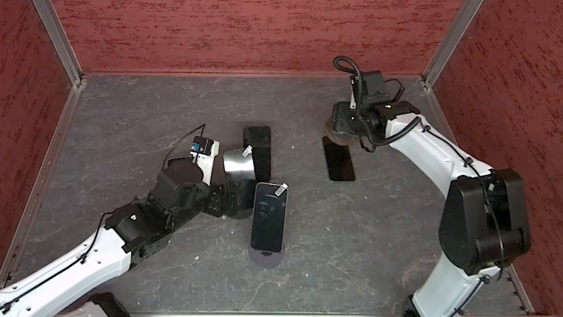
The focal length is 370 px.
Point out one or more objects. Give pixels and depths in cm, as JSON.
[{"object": "purple phone stand", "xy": [267, 258], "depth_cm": 86.0}, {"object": "black phone on rear stand", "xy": [260, 138], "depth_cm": 93.8}]
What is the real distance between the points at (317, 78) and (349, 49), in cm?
13.8
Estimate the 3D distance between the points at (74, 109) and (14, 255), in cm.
44.3
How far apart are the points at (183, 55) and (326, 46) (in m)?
0.46
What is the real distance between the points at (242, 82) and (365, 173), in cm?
47.3
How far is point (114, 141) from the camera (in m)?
1.07
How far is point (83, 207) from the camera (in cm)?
94.1
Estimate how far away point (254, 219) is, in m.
0.81
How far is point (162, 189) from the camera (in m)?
0.58
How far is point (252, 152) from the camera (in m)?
0.90
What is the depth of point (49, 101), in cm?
110.5
